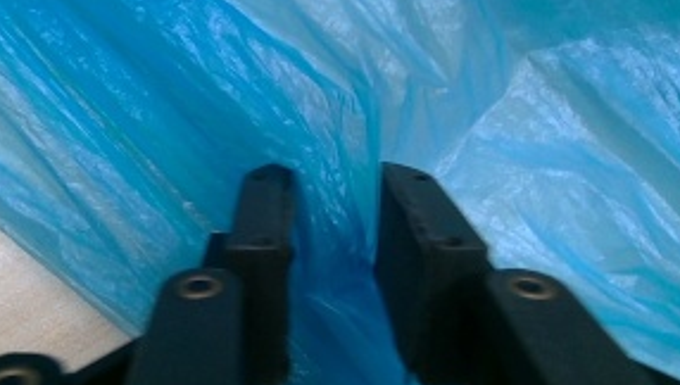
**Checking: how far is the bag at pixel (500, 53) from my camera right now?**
About 0.158 m

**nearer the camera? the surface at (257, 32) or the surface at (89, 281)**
The surface at (89, 281)

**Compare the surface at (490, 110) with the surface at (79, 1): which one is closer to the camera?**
The surface at (79, 1)

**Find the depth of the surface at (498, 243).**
About 0.126 m

